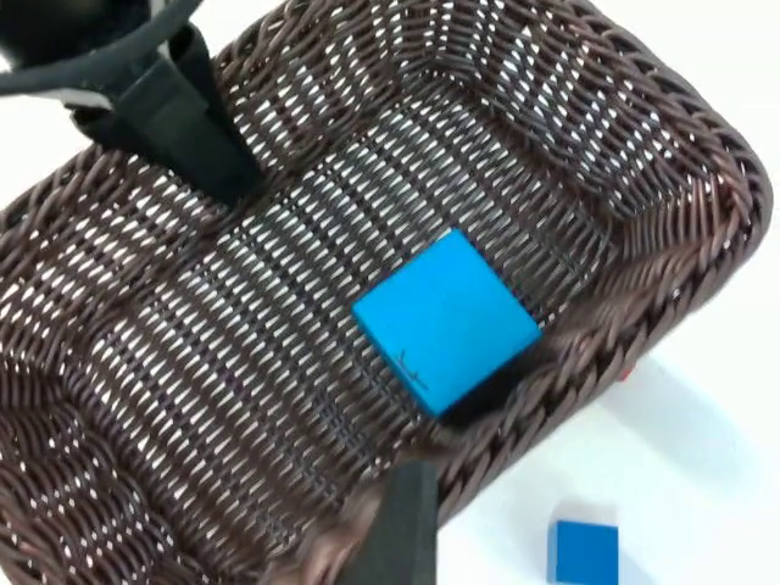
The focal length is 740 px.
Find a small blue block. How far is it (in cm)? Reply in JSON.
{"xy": [583, 555], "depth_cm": 34.4}
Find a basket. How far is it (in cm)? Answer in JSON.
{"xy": [207, 425], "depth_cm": 36.9}
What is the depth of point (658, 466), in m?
0.388
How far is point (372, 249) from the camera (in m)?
0.401
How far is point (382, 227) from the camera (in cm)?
40.5
